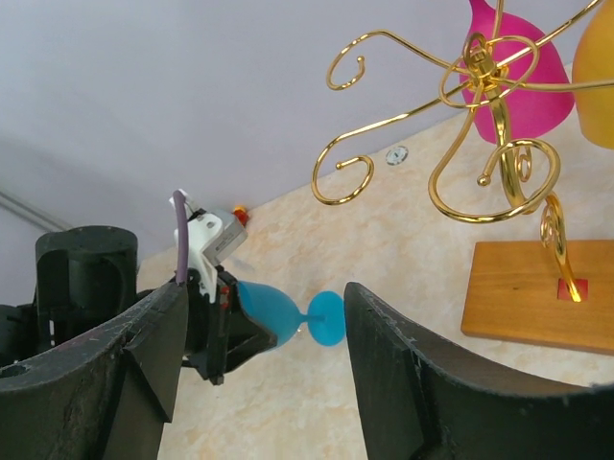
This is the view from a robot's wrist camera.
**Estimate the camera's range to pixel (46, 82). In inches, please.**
26 in.

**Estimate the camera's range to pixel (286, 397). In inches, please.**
24 in.

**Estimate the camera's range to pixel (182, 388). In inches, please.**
29 in.

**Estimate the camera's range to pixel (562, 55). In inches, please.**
25 in.

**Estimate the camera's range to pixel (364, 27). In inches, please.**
24 in.

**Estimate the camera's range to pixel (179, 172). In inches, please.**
33 in.

